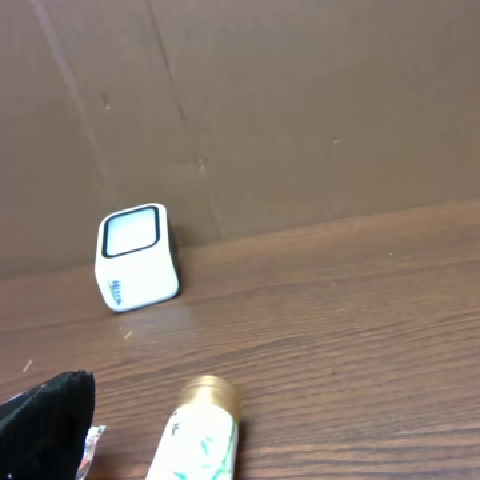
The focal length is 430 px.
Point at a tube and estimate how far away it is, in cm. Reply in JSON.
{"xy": [194, 455], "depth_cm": 26.2}
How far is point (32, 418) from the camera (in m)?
0.08
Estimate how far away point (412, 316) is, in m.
0.41
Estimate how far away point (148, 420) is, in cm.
35.6
